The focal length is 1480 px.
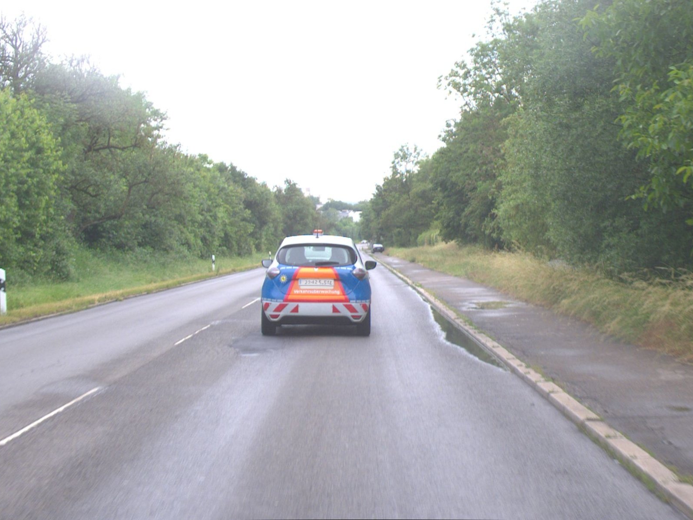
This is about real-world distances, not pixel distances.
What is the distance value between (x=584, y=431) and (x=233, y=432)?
2.74 metres

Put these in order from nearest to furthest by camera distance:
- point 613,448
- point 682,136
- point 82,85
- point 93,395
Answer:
point 613,448, point 93,395, point 682,136, point 82,85

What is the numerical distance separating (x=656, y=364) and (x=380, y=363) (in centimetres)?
330

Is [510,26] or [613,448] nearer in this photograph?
[613,448]

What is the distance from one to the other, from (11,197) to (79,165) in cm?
612

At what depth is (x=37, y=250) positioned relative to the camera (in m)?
48.2

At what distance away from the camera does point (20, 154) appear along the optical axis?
45.8m

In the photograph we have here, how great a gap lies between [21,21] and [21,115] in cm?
1465

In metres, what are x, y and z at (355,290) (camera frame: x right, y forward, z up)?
(0.15, 24.20, -0.49)

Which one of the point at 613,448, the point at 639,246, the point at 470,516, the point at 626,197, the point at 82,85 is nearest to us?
the point at 470,516

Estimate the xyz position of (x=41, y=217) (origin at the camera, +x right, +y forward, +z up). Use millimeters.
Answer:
(-10043, 48953, 1374)

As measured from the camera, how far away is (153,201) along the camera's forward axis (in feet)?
236

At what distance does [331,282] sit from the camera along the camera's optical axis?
21971 millimetres

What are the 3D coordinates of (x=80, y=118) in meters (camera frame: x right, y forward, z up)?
(-9.97, 55.85, 5.30)

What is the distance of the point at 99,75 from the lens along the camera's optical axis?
2303 inches

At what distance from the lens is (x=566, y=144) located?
1138 inches

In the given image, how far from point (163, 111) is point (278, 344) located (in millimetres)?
48969

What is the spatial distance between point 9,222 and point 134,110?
82.8ft

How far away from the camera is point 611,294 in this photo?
73.4ft

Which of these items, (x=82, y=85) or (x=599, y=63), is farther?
(x=82, y=85)

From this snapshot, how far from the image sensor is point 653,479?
356 inches

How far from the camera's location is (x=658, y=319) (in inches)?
779

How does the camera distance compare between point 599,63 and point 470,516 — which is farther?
point 599,63
